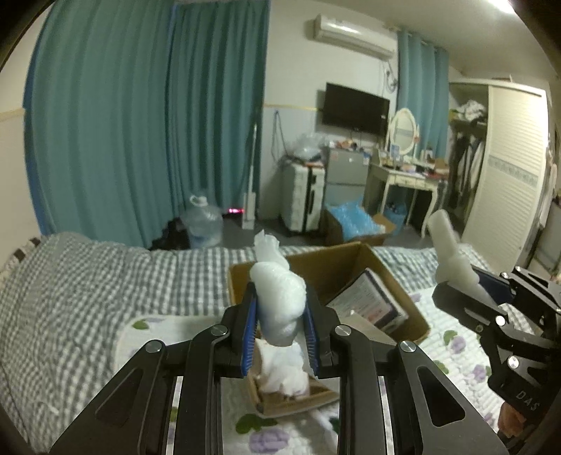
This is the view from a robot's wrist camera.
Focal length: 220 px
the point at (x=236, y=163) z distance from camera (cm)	201
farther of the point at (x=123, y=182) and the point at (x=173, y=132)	point at (x=173, y=132)
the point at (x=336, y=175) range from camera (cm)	173
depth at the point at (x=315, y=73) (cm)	160
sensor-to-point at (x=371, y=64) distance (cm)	157
